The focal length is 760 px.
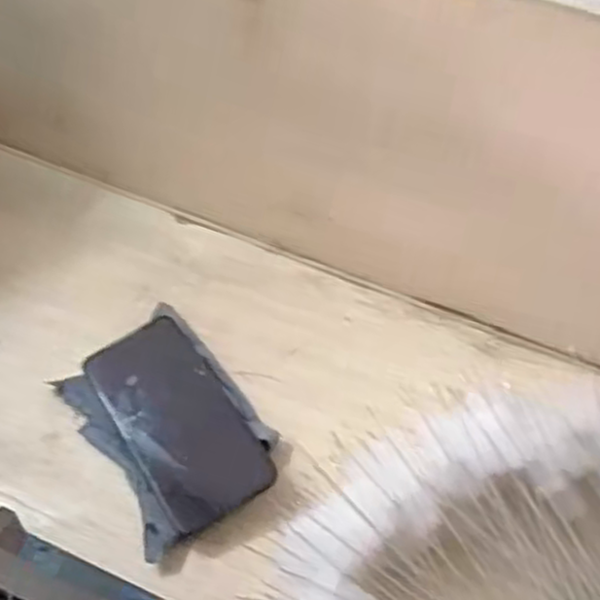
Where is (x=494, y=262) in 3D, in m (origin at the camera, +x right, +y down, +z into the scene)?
(0.151, -0.029, 0.600)

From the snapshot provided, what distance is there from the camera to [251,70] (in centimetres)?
58.0

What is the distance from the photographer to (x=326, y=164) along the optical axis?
0.61m

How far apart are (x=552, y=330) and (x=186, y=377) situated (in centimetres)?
28.4

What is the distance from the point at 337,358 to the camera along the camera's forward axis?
60.5 cm

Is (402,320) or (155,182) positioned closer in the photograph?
(402,320)

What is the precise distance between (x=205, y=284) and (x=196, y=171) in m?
0.10

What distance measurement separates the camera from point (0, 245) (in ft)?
2.16

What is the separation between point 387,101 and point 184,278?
0.738 feet

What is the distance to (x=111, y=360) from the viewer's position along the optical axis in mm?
568

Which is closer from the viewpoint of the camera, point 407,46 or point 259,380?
point 407,46

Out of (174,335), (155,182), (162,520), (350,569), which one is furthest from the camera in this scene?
(155,182)

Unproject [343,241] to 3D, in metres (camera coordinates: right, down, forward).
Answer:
(0.036, -0.049, 0.648)

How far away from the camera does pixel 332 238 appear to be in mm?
650

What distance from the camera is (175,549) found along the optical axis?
499 millimetres

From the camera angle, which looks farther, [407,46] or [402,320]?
[402,320]

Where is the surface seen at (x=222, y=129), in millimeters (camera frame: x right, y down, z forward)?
(-64, -139, 631)

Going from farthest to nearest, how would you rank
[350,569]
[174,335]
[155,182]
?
1. [155,182]
2. [174,335]
3. [350,569]

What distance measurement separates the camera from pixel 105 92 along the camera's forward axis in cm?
66.0

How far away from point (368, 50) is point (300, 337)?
225 millimetres

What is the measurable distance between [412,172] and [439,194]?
2.6 centimetres

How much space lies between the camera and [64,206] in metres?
0.69

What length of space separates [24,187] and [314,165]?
0.884 feet
